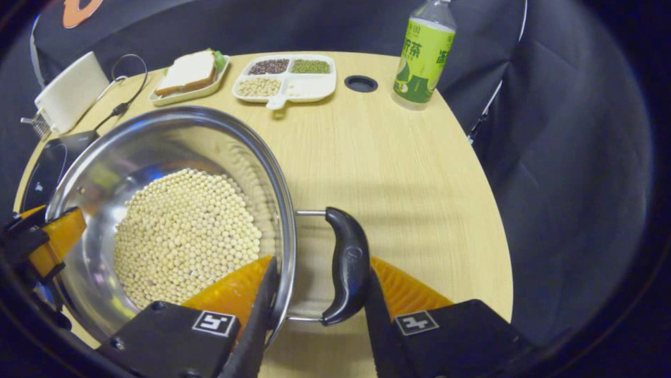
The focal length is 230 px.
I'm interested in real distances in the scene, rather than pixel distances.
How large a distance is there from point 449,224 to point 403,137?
0.136 metres

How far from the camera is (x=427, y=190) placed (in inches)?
9.22

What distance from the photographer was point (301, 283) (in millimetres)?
176

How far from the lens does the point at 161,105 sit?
11.49 inches

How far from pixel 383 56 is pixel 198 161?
458 mm

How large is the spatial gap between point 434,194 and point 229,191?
210mm

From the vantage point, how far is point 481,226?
0.211 metres

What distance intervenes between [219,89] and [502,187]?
86.2cm

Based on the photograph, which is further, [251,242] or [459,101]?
[459,101]

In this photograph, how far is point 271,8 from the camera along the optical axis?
0.374 m

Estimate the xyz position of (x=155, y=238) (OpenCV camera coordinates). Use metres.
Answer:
(-0.172, 0.060, 0.164)

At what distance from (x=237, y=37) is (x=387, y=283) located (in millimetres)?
672

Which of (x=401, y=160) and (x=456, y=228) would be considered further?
(x=401, y=160)

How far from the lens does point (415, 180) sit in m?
0.240

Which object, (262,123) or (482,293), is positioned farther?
(262,123)

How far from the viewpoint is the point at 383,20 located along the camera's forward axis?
17.00 inches

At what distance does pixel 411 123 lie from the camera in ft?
0.961

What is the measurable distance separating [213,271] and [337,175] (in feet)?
0.528

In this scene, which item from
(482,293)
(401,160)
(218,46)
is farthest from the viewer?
(218,46)

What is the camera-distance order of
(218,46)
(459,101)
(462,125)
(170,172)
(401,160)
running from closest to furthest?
(170,172) → (401,160) → (218,46) → (459,101) → (462,125)

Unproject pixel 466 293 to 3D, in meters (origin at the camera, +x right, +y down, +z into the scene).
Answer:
(0.129, 0.116, 0.171)

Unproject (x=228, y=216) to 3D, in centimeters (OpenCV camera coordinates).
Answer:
(-9.5, 2.9, 18.7)

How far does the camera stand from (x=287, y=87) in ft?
1.015
